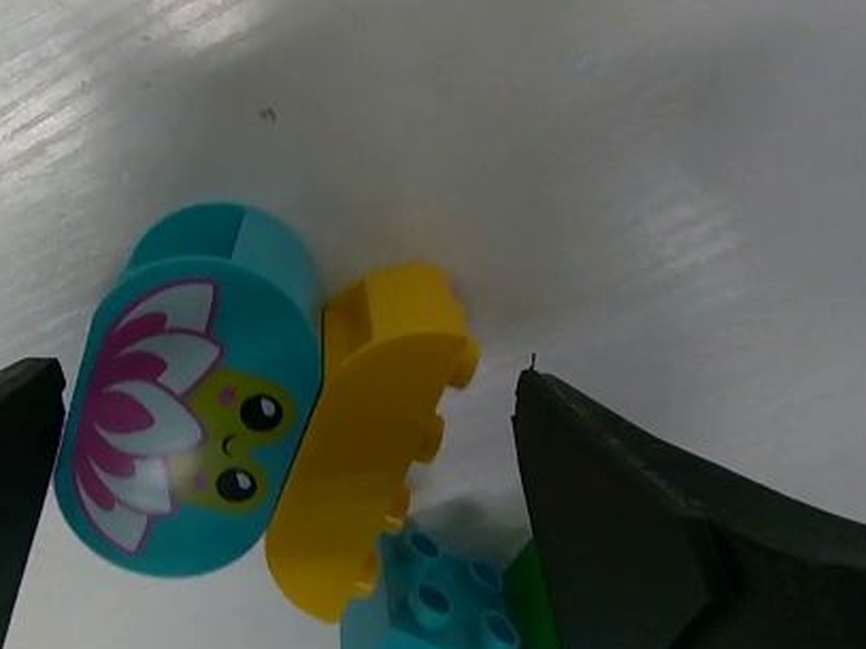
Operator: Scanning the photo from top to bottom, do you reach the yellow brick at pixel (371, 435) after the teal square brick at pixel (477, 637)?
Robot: no
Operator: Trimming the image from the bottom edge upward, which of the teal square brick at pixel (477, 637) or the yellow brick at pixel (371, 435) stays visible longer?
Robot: the yellow brick
